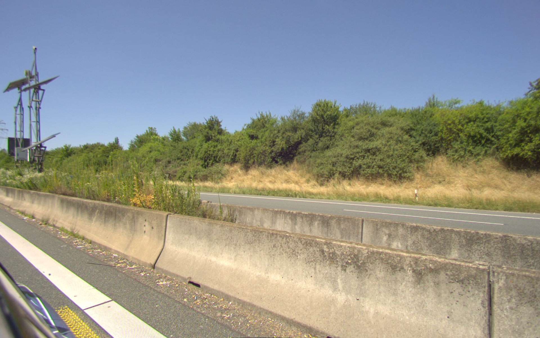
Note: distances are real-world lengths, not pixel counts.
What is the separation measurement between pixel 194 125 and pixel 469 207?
46.9m

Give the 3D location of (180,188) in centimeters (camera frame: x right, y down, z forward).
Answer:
(-185, 43, 612)

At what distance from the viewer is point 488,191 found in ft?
61.3

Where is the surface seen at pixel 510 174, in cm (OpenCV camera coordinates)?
(1692, 44, 1941)

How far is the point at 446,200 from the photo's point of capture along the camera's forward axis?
1732 centimetres

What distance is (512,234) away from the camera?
7.86 metres

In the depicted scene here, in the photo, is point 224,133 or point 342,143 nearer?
point 342,143

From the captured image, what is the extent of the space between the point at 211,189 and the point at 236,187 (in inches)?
108

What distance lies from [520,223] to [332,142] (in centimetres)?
2046

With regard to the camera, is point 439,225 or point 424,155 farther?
point 424,155

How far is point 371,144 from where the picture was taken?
1003 inches

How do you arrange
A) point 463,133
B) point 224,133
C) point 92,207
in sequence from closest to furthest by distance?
point 92,207, point 463,133, point 224,133

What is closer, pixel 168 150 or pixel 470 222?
pixel 470 222

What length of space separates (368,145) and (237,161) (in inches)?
785

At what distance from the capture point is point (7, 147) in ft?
55.4

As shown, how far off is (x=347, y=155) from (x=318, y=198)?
20.5 ft

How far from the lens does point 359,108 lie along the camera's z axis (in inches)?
1175

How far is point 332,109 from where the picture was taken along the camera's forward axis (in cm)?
3188

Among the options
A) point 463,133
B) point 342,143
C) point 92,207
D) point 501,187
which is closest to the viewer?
point 92,207

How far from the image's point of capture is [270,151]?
115ft

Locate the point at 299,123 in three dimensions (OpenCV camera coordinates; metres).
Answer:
(4.04, -5.20, 33.88)

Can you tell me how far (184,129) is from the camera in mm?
54513

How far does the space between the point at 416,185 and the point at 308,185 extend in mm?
9751
